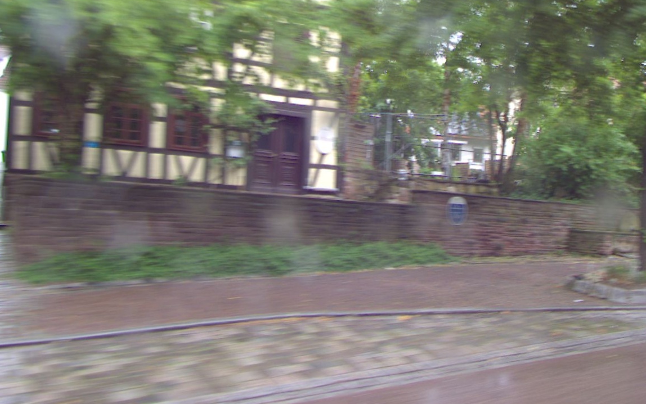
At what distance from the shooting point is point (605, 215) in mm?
15358

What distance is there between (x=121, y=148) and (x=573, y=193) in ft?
42.7

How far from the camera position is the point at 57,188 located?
9.11 metres

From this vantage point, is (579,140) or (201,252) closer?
(201,252)

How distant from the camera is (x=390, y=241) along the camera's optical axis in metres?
11.9

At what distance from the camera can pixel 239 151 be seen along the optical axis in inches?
583

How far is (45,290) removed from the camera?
7.64m

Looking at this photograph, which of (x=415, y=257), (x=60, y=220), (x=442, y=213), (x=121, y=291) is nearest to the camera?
(x=121, y=291)

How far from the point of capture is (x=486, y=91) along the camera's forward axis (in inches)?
442

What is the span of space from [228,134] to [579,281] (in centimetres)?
933

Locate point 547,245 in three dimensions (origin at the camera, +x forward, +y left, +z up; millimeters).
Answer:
(14287, -5878, -1077)

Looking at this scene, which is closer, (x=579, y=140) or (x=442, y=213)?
(x=442, y=213)

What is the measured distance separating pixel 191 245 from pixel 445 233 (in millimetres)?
5904

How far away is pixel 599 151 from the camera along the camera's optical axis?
15.9 metres

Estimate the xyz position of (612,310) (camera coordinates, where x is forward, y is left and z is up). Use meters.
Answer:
(7.78, -4.14, -1.49)

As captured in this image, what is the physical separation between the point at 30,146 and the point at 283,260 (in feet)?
22.3

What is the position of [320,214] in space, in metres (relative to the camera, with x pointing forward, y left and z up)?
(11.25, 0.04, -0.24)

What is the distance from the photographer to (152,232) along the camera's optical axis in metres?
9.77

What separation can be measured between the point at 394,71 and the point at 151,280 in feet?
16.7

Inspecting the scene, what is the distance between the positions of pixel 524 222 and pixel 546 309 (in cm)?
665

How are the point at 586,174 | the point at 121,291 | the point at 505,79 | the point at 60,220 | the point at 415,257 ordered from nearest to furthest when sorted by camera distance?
the point at 121,291 → the point at 60,220 → the point at 505,79 → the point at 415,257 → the point at 586,174

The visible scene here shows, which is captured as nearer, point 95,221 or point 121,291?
point 121,291

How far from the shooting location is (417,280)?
9086 millimetres
